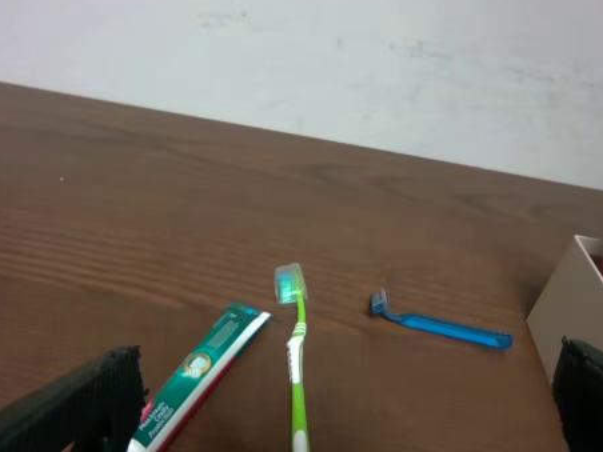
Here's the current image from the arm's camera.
Q: How should the jaws travel relative to themselves to get to the toothpaste tube at (x=187, y=387)? In centimetres, please. Just the number. Use signs: + is right and up and forward.
A: [-8.7, -12.4, 10.5]
Q: Given the gripper's current pointing direction, how far ahead of the fingertips is the blue razor at (x=492, y=339)? In centimetres, please. Just the number.
A: 18.4
Q: Do we move right or left to line up with the green toothbrush at (x=291, y=292)?
A: left
Q: The green toothbrush at (x=291, y=292) — depth? In centimetres, please. Just the number.
A: 33.4
Q: how much to nudge the hand left or right for the blue razor at (x=492, y=339)
In centimetres, please. Just the number. Positive means right.
A: 11.7
